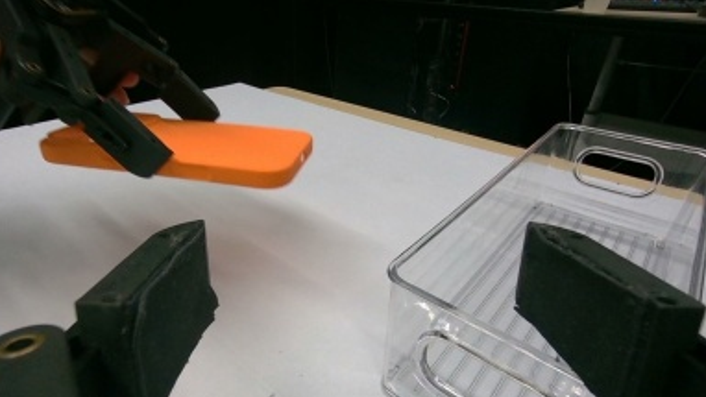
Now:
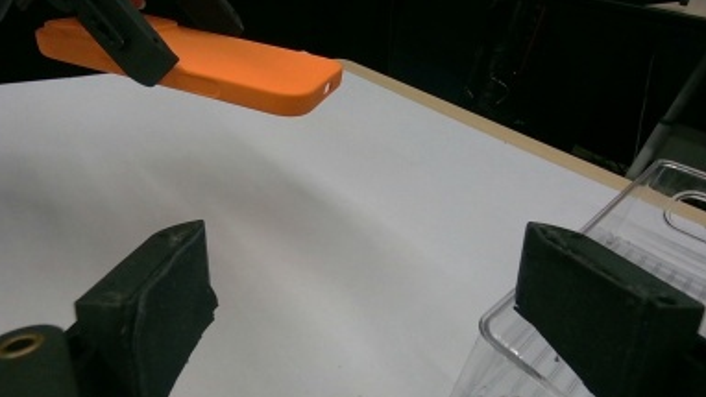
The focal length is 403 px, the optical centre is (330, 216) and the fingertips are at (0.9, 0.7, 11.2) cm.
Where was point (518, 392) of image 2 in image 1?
[435, 326]
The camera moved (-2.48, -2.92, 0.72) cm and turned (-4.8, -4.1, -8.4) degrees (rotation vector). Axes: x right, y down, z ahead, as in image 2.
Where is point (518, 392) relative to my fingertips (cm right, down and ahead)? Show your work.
Same point in image 1: (435, 326)
Lens distortion: small
With the camera's turn undone = (435, 326) rotated by (4.8, 4.1, 8.4) degrees = (449, 308)
Disparity in y = 308 - 392 = -84 px
Pixels from centre = 308 - 216 = 92 px
Depth = (focal length × move down - pixels from centre × move ahead) / disparity = (403 × (-2.92) - 92 × 0.72) / (-84) = (-1176.76 - 66.24) / (-84) = -1243 / (-84) = 14.8 cm
Right of the camera = (x - centre x) × depth / focal length = (518 - 330) × 14.8 / 403 = 6.9 cm
Down from the camera = (y - centre y) × depth / focal length = (392 - 216) × 14.8 / 403 = 6.5 cm
Offset = (right, down, depth) - fingertips = (6.9, 6.5, 14.8) - (0.9, 0.7, 11.2) = (6.0, 5.8, 3.6) cm
Between the fingers? no
